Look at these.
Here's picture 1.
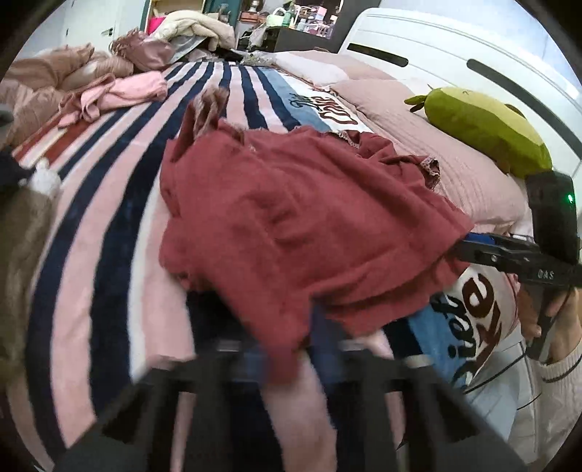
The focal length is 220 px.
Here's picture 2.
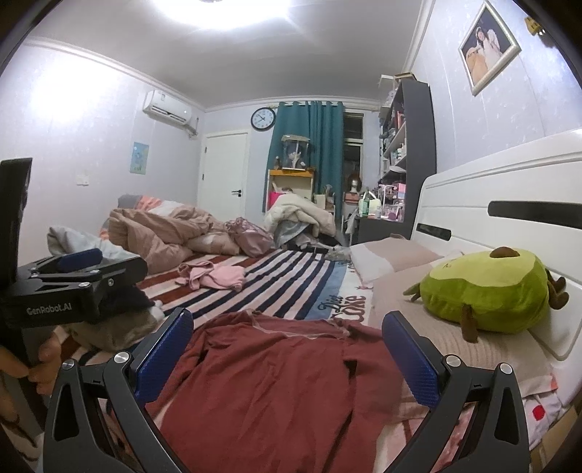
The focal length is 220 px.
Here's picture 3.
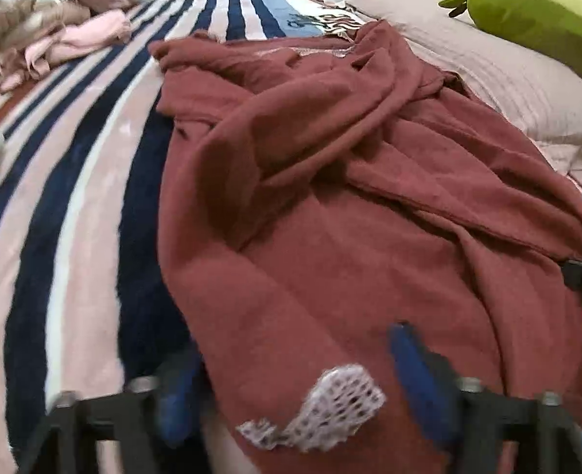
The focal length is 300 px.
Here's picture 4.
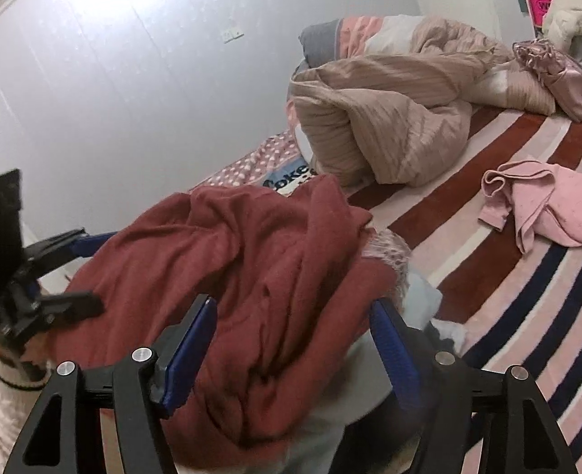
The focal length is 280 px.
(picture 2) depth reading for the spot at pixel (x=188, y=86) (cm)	244.6
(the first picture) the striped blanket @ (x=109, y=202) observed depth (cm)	15.6
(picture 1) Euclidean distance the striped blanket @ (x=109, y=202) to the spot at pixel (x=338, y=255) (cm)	20.3
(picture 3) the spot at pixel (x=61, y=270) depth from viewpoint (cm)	12.0
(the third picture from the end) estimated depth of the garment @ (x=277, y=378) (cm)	36.2
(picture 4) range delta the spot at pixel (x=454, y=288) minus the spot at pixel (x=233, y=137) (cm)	-154.2
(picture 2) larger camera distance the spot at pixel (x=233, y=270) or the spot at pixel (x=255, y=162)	spot at pixel (x=255, y=162)
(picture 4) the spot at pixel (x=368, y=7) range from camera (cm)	184.4
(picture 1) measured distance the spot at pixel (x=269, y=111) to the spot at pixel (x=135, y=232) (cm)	36.1
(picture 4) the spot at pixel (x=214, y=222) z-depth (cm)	19.0
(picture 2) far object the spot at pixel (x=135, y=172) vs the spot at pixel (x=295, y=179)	spot at pixel (x=295, y=179)
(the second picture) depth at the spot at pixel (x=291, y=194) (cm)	219.1
